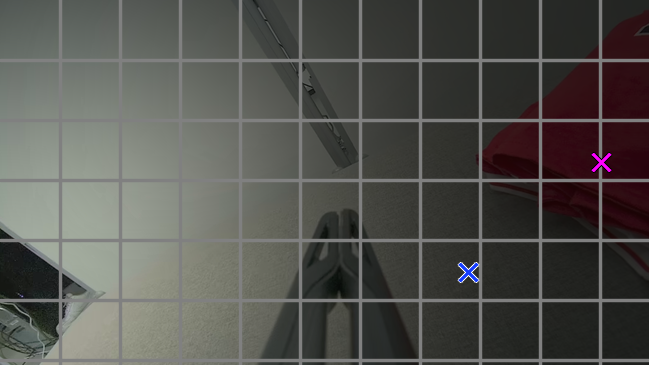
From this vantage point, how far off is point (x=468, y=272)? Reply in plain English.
Estimated at 0.229 metres.

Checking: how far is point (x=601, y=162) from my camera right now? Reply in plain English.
0.186 metres, roughly.

